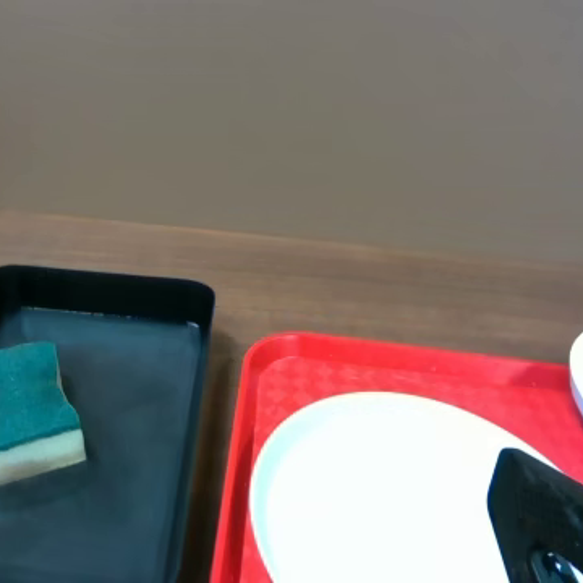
Of the plate located at (374, 468) and the red tray located at (302, 366), the object located closer to the end-effector's fingertips is the plate.
Horizontally in the image, the red tray located at (302, 366) is, relative to the sponge located at (28, 421), to the right.
